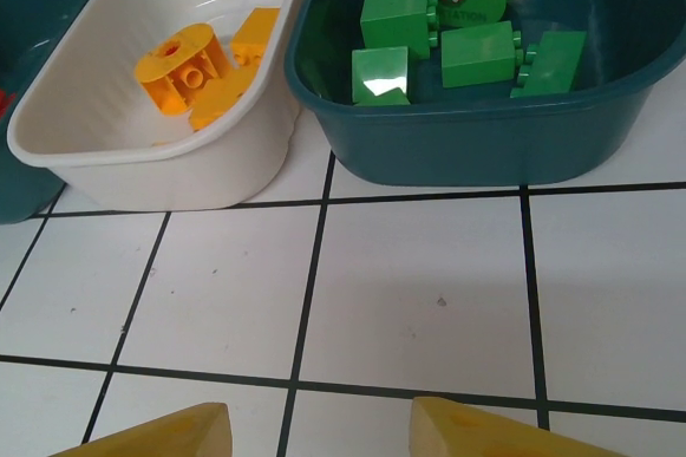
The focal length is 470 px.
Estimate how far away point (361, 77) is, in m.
0.259
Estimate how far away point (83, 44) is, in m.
0.311
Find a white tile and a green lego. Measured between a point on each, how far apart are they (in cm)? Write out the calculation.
White tile: at (419, 307), depth ≈ 20.7 cm
Green lego: at (485, 53), depth ≈ 25.2 cm
Difference in the image plane ≈ 14.1 cm
Depth difference = 25.2 - 20.7 = 4.5 cm
Straight-line distance = √(difference in the image plane² + depth difference²) = √(14.1² + 4.5²) = 14.8 cm
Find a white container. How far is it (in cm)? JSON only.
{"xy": [86, 124], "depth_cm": 31.1}
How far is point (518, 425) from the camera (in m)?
0.076
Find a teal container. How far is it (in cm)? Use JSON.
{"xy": [2, 31], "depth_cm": 42.1}
